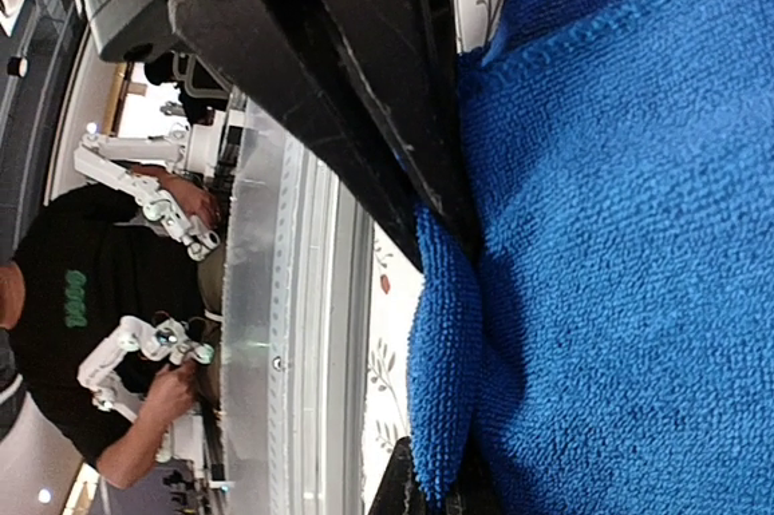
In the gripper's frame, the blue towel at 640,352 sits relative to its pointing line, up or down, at 0.04 m up.
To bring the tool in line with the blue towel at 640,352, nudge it right.
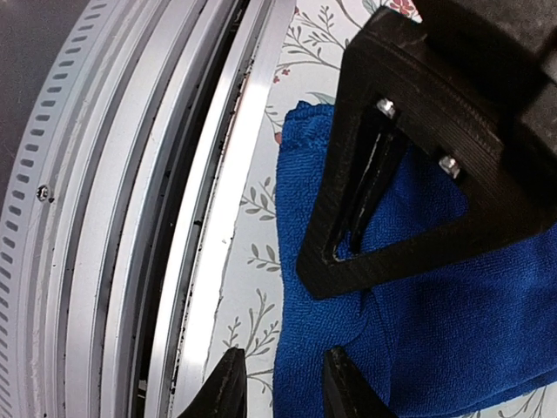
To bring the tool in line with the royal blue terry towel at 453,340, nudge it right.
